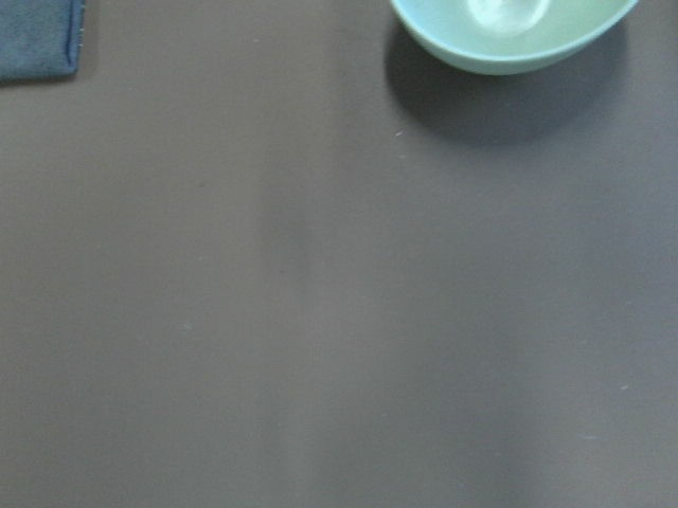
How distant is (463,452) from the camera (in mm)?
276

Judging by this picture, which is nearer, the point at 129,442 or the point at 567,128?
the point at 567,128

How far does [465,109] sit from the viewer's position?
29.2cm

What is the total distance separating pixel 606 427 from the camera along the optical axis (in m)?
0.261

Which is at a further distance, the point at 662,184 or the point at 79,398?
the point at 79,398

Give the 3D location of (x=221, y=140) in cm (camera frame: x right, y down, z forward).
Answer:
(-7.9, -7.5, 32.6)

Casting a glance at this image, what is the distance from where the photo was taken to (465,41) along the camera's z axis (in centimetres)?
28.2

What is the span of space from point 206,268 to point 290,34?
16.3 centimetres

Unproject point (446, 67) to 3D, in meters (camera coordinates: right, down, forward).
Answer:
(0.064, -0.112, 0.296)

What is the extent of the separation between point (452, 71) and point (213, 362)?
0.234 metres

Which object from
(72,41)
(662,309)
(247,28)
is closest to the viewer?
(662,309)

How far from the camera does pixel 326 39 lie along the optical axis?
31.5 centimetres

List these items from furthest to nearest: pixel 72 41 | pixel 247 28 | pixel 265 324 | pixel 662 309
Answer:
pixel 72 41, pixel 247 28, pixel 265 324, pixel 662 309

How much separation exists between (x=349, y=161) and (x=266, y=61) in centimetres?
9.0

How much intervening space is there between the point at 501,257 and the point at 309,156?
133mm

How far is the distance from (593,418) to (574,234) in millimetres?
100

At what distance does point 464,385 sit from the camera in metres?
0.279

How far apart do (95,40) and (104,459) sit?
0.970ft

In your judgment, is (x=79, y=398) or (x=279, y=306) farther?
(x=79, y=398)

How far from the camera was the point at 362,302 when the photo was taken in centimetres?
29.6

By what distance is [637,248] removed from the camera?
26.5 centimetres

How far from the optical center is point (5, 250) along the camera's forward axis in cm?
35.9

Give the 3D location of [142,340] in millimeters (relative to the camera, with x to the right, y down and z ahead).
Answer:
(-132, 59, 327)
